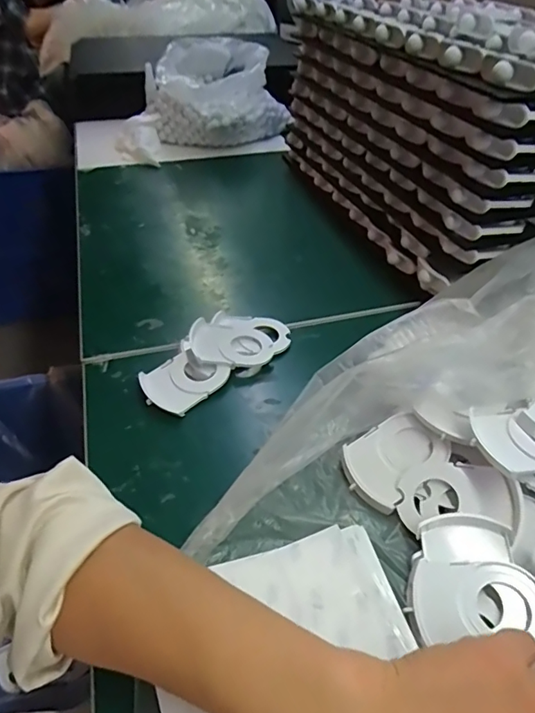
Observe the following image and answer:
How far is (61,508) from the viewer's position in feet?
0.842

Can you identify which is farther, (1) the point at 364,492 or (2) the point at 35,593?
(1) the point at 364,492

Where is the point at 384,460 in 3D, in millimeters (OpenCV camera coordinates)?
(87, 77, 371)

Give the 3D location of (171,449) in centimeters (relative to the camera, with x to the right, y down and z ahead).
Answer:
(-7.6, 7.4, 39.7)

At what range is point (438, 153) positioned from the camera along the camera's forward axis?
0.514 m

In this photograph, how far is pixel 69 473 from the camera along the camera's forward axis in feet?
0.924

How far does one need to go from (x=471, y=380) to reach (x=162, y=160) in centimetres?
66.4

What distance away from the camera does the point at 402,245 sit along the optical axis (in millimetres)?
576

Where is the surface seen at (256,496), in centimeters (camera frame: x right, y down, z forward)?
(-0.7, 9.8, 34.9)

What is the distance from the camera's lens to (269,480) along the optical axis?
352 millimetres

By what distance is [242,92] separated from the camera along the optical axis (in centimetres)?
86.5

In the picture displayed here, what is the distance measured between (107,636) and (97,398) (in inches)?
9.57

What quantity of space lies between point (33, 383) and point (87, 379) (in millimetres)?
435

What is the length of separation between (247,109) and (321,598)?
31.88 inches

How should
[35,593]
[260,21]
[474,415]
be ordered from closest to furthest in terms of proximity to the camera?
1. [35,593]
2. [474,415]
3. [260,21]

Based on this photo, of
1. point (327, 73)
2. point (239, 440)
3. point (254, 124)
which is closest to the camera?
point (239, 440)

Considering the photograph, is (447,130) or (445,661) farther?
(447,130)

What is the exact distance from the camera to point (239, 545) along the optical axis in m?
0.337

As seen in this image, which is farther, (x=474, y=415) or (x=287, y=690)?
(x=474, y=415)

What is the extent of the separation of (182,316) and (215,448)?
6.97 inches

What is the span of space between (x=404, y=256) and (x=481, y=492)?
332 millimetres

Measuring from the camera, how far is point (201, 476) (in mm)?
378

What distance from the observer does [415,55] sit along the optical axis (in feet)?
1.643
